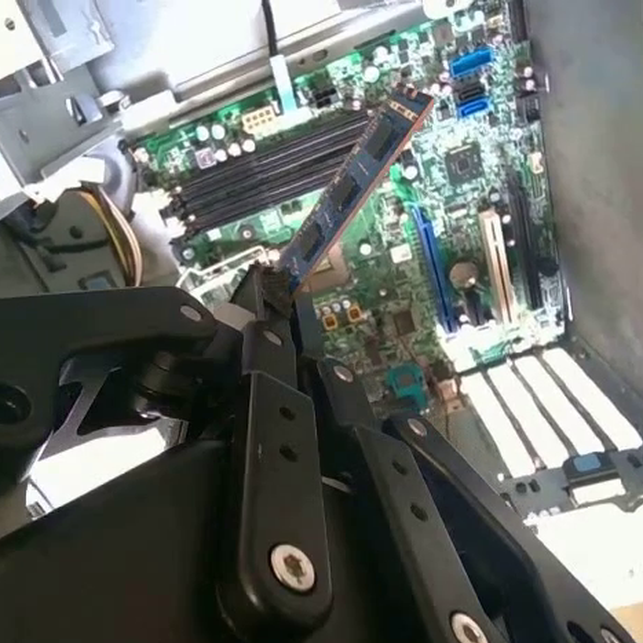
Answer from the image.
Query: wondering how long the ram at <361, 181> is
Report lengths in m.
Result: 0.057 metres.
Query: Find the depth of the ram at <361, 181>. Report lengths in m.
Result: 0.143 metres.
